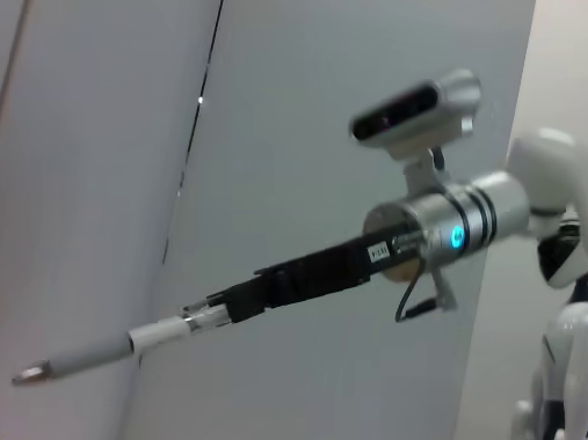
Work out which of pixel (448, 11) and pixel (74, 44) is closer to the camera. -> pixel (74, 44)
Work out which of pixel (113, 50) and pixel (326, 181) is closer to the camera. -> pixel (113, 50)
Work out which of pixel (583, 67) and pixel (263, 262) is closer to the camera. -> pixel (263, 262)
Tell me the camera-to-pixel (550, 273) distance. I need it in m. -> roughly 2.088 m
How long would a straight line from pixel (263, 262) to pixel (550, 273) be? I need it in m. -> roughly 1.438 m
